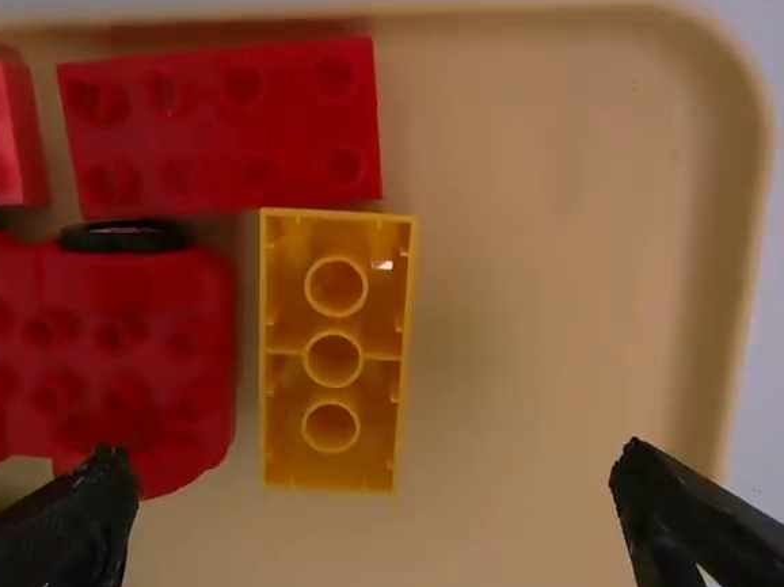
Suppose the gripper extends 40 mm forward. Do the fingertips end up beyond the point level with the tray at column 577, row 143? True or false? false
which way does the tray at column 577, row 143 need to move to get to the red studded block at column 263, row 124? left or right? left
